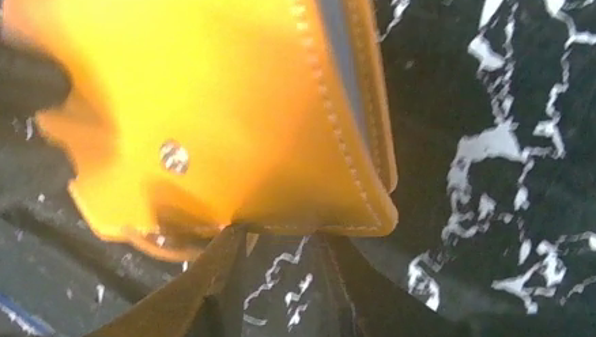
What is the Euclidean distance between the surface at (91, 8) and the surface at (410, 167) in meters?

0.084 m

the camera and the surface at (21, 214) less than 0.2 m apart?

No

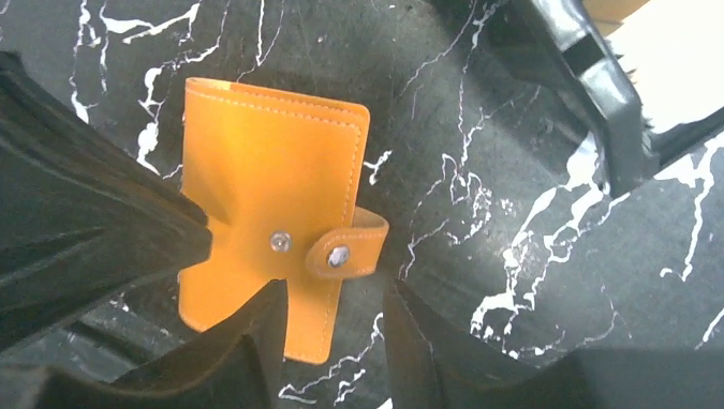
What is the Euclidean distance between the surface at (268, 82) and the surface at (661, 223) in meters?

0.168 m

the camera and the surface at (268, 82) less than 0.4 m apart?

Yes

